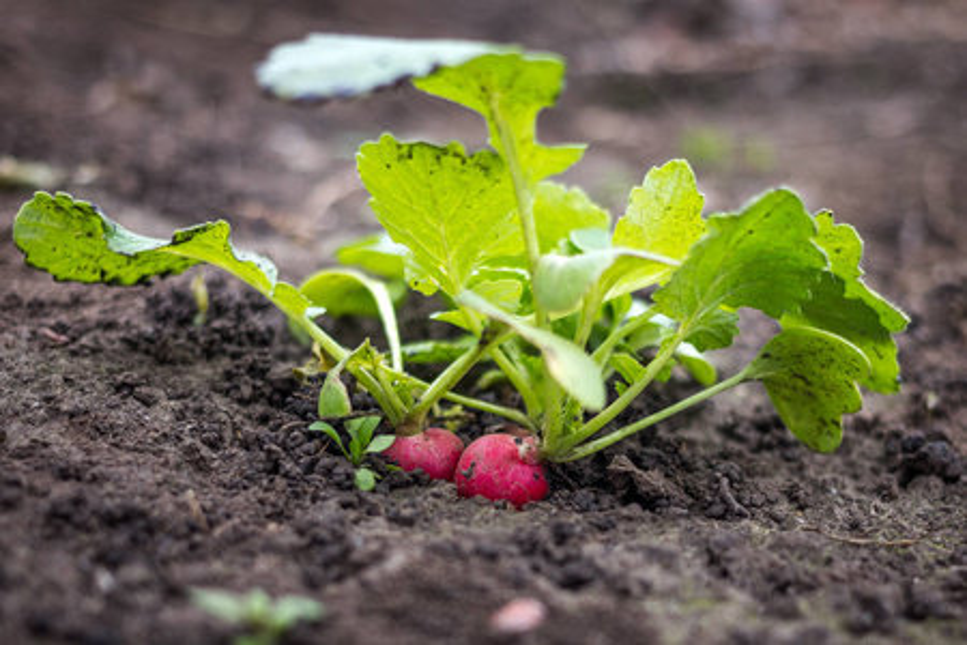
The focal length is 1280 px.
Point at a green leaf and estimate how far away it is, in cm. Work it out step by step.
Pixel: (134, 252)
Edge pixels: (13, 226), (308, 302)
Size in pixels = √((308 − 13)² + (302 − 226)²) = 305 px
Actual size ≈ 9.6 cm
Depth = focal length × actual size ÷ size in pixels = 1280 × 9.6 ÷ 305 = 40.3 cm
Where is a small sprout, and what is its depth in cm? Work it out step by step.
Pixel: (359, 446)
Edge pixels: (347, 420), (374, 486)
Size in pixels = √((374 − 347)² + (486 − 420)²) = 71 px
Actual size ≈ 2.3 cm
Depth = focal length × actual size ÷ size in pixels = 1280 × 2.3 ÷ 71 = 41.5 cm
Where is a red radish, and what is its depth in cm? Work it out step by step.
Pixel: (501, 469)
Edge pixels: (458, 465), (546, 476)
Size in pixels = √((546 − 458)² + (476 − 465)²) = 89 px
Actual size ≈ 2.8 cm
Depth = focal length × actual size ÷ size in pixels = 1280 × 2.8 ÷ 89 = 40.3 cm
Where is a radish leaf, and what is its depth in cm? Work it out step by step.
Pixel: (744, 269)
Edge pixels: (680, 321), (811, 218)
Size in pixels = √((811 − 680)² + (321 − 218)²) = 167 px
Actual size ≈ 5.0 cm
Depth = focal length × actual size ÷ size in pixels = 1280 × 5.0 ÷ 167 = 38.3 cm
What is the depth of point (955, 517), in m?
0.42
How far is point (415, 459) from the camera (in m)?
0.41
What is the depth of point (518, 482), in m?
0.40
